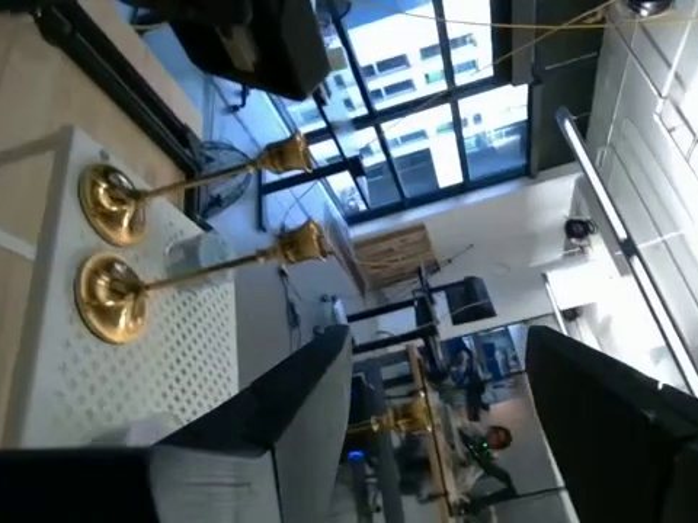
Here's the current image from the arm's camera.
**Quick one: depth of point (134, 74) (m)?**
0.752 m.

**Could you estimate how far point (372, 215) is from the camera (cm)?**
608.8 cm.

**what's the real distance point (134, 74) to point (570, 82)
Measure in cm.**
500.9 cm.

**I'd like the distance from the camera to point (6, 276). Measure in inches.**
18.6 in.

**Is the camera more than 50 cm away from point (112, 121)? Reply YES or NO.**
YES.

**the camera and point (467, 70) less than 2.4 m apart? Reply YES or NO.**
NO.

